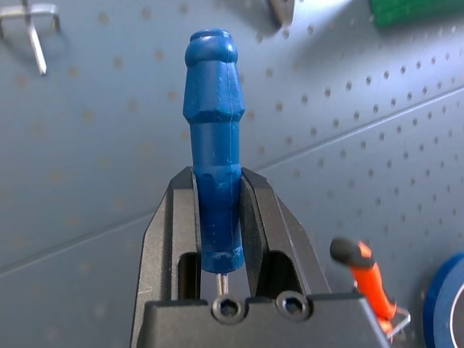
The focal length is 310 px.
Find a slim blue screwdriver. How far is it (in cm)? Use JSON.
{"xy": [216, 143], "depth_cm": 11.6}
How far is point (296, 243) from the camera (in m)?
0.086
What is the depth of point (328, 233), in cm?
25.0
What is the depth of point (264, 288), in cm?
9.0
